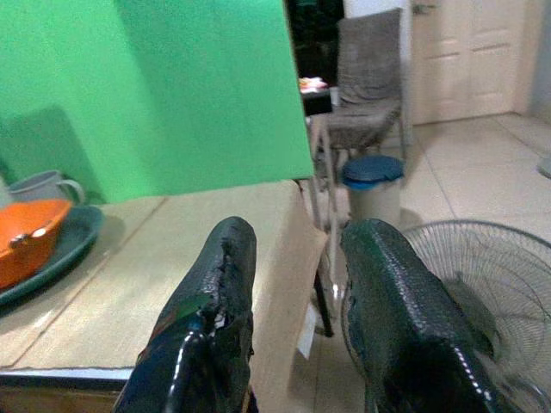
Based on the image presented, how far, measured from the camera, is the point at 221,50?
507mm

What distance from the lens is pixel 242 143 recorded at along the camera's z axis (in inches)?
22.49

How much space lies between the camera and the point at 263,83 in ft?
1.70

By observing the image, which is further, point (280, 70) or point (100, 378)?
point (280, 70)

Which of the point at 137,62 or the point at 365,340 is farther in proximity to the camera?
the point at 137,62

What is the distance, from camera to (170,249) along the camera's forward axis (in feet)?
1.56

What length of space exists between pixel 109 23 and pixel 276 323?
1.622ft

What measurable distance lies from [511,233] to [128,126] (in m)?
0.70

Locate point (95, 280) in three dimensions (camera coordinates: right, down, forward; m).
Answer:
(-0.229, 0.099, 0.442)

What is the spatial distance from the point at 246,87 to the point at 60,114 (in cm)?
34.7

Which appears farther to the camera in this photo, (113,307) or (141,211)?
(141,211)

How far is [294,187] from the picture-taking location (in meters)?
0.57

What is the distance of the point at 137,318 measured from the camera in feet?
1.18

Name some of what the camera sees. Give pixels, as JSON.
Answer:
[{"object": "dark green plate", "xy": [60, 249]}]

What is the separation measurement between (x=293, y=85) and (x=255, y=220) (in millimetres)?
206

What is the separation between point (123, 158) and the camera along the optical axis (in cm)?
62.9

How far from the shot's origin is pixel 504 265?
25.34 inches

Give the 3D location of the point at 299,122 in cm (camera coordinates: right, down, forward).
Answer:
(3.6, -12.4, 53.8)
